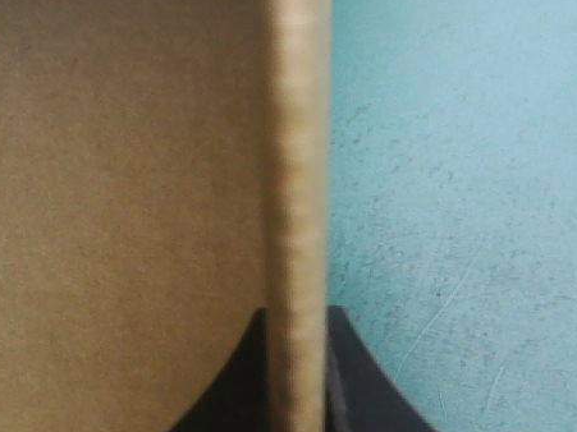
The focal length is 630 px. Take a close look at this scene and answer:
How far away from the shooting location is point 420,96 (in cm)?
39.1

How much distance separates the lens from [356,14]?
41.4 cm

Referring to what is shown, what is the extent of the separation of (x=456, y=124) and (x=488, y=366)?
5.58 inches

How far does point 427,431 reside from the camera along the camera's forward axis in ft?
0.262

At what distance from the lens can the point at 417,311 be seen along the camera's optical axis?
35.2 cm

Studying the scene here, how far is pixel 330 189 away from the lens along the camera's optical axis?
380 mm

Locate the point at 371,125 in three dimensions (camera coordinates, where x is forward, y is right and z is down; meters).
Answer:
(0.389, 0.052, -0.056)

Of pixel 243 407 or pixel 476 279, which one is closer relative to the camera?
pixel 243 407

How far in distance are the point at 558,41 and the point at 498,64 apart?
0.039m

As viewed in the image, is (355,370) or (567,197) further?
(567,197)

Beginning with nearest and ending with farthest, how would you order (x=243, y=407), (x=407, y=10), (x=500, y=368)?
(x=243, y=407) → (x=500, y=368) → (x=407, y=10)

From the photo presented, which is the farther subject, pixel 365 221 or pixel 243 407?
pixel 365 221

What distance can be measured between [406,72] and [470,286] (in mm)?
141

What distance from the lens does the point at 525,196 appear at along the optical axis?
36.3 centimetres

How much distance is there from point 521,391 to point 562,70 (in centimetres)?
19.2

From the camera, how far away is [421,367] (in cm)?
34.3

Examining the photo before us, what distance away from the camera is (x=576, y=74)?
381 mm

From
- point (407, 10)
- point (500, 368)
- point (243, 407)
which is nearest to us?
point (243, 407)

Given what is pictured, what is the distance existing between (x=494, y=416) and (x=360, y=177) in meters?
0.149

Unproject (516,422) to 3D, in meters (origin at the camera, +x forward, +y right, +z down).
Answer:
(0.330, 0.116, 0.105)

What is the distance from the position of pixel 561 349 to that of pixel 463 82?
166mm

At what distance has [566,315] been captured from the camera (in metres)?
0.341

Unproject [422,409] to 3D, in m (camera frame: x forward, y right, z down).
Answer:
(0.337, 0.070, 0.101)
